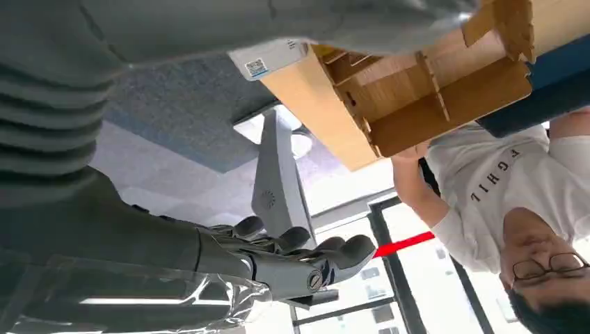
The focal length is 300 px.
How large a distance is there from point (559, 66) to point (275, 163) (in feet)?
3.799

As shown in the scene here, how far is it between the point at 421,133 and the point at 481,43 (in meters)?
0.128

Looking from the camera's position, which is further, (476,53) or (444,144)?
(444,144)

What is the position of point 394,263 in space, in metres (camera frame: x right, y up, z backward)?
(1.046, -0.992, -3.158)

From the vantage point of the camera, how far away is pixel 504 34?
35.7 cm

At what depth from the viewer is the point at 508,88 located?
1.196ft

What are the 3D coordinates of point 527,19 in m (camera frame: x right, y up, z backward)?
(0.238, 0.154, -0.305)

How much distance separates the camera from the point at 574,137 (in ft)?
2.638

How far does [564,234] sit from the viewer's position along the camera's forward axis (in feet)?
2.567

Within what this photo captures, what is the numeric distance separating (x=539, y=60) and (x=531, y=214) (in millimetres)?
471

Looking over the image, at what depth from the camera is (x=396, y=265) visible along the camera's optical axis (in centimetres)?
314.1

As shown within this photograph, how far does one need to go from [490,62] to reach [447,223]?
645 mm

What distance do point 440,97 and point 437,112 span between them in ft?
0.132

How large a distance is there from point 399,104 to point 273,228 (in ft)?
3.619

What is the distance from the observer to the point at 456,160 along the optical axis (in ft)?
3.308

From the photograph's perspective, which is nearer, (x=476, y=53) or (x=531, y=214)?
(x=476, y=53)

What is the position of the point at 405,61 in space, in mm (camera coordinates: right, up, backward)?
(132, 129, -360)

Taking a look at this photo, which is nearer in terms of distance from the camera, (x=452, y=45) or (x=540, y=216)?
(x=452, y=45)

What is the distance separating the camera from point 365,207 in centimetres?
348.8

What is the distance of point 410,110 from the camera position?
16.59 inches

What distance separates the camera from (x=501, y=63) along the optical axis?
1.252 feet
